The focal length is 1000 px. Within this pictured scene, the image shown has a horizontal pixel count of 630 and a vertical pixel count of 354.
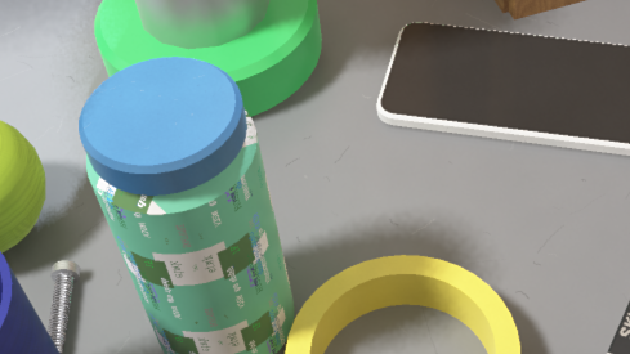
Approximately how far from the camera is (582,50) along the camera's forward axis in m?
0.53

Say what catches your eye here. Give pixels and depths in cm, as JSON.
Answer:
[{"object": "bolt", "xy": [62, 300], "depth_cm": 46.1}, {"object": "jar", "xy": [191, 213], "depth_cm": 34.7}, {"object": "phone", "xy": [536, 90], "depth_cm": 51.8}]

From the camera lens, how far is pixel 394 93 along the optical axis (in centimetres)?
52.7

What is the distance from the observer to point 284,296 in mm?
422

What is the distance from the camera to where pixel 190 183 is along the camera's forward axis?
0.34 meters

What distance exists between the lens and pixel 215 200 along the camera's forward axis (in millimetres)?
348

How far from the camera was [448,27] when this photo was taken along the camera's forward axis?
1.825 feet

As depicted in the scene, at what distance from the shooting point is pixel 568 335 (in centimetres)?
43.0

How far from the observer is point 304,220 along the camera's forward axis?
48.8 centimetres
